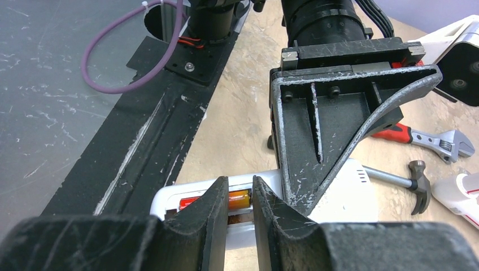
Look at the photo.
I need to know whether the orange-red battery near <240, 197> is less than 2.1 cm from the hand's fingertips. yes
